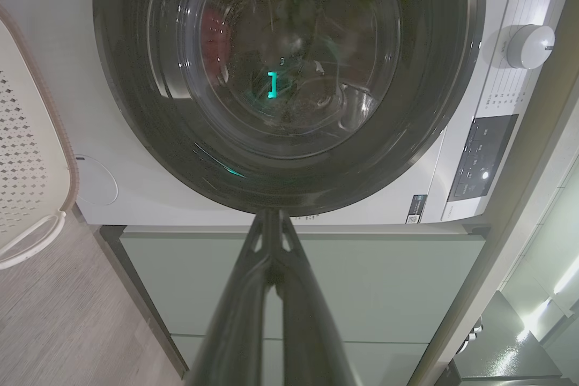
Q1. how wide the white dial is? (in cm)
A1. approximately 5.3 cm

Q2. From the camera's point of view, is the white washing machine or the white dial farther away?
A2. the white washing machine

